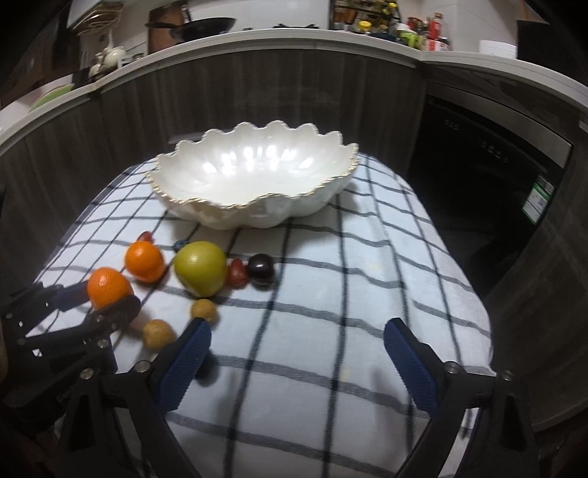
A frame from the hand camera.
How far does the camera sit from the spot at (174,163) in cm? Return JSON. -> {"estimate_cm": 28.8}
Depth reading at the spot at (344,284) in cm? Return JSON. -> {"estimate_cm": 19.8}
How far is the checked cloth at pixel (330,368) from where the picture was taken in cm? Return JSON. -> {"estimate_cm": 14.4}
